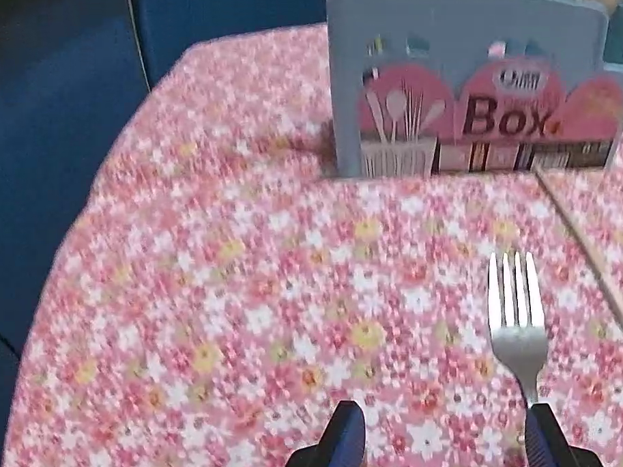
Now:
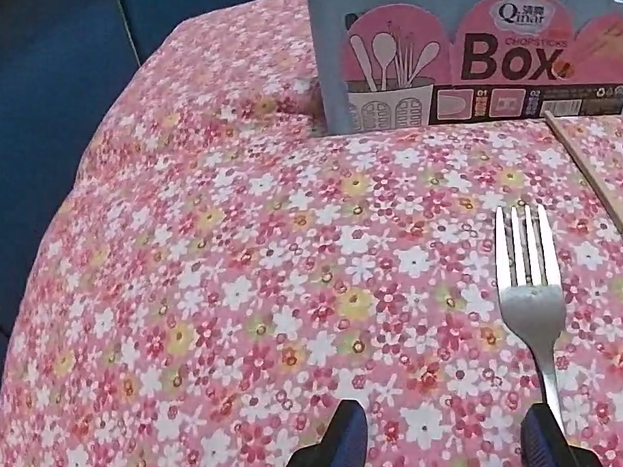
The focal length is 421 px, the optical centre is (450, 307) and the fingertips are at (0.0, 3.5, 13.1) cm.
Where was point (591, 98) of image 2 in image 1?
[578, 153]
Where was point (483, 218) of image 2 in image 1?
[478, 264]
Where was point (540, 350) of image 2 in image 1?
[525, 379]
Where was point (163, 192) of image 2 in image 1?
[184, 219]
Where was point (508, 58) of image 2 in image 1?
[505, 118]
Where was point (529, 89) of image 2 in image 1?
[522, 144]
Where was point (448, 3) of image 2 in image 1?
[455, 66]
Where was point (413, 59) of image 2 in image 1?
[421, 115]
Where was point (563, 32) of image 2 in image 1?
[556, 95]
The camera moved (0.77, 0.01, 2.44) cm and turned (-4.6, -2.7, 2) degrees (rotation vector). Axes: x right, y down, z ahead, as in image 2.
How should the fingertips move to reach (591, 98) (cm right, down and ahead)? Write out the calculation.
Match in image 1: (578, 153)
Lens distortion: too large to triangulate
Depth by eye ≈ 21.2 cm
Right of the camera ≈ 8.2 cm
Down from the camera ≈ -12.0 cm
From the fingertips = (right, down, depth) - fingertips = (8.2, -12.0, 21.2) - (0.0, 3.5, 13.1) = (8.2, -15.5, 8.1) cm
Would the fingertips close on that exact spot? no
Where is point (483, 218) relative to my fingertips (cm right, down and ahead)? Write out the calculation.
Match in image 1: (478, 264)
Lens distortion: small
With the camera's turn undone = (478, 264) rotated by (4.6, 2.7, -2) degrees = (496, 228)
Disparity in x = 496 - 483 = 13 px
Pixels from centre = 496 - 450 = 46 px
Depth = (focal length × move right - pixels from centre × move ahead) / disparity = (421 × 0.77 - 46 × 2.44) / 13 = (324.17 - 112.24) / 13 = 211.93 / 13 = 16.3 cm
Right of the camera = (x - centre x) × depth / focal length = (483 - 450) × 16.3 / 421 = 1.3 cm
Down from the camera = (y - centre y) × depth / focal length = (218 - 307) × 16.3 / 421 = -3.4 cm
From the fingertips = (right, down, depth) - fingertips = (1.3, -3.4, 16.3) - (0.0, 3.5, 13.1) = (1.3, -6.9, 3.2) cm
Would the fingertips close on that exact spot? no
